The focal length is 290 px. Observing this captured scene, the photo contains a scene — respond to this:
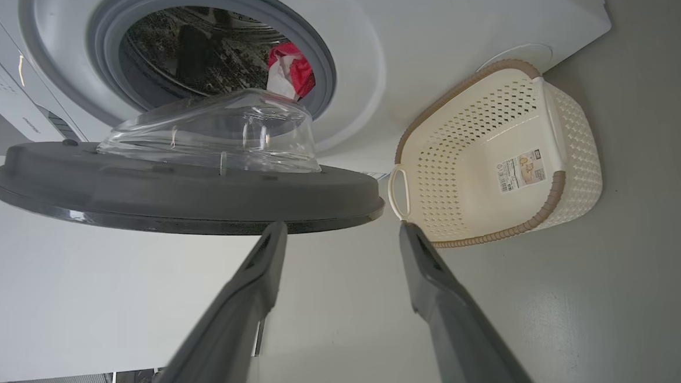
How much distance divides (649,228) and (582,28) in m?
0.263

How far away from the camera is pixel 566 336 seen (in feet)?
1.332

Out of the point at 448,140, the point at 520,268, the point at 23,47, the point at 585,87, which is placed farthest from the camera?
the point at 448,140

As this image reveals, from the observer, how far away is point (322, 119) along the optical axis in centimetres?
55.5

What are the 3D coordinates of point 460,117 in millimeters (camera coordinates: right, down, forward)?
(208, -130, 516)

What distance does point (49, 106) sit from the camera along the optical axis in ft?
1.374

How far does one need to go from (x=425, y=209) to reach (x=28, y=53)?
63.9cm

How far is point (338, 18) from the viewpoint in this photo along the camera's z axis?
1.145ft

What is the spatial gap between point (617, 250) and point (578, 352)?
0.155 m

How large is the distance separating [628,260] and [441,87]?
34.3 cm

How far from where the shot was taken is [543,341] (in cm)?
43.5

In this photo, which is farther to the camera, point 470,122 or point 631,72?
point 470,122

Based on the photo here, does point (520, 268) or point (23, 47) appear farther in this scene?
point (520, 268)

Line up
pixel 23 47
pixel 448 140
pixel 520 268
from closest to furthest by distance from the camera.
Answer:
pixel 23 47 < pixel 520 268 < pixel 448 140

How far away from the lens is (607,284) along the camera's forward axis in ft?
1.218

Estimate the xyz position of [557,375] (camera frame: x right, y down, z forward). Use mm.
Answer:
(326, 275, 409)

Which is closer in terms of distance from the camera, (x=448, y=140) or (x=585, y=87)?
(x=585, y=87)

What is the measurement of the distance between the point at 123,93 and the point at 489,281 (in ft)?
2.284

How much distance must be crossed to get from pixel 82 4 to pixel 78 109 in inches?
7.90

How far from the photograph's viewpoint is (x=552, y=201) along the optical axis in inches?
12.28

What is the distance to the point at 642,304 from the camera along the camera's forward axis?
0.334 metres

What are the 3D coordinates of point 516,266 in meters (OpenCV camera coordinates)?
(0.303, 0.130, 0.491)

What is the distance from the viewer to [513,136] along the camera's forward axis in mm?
511
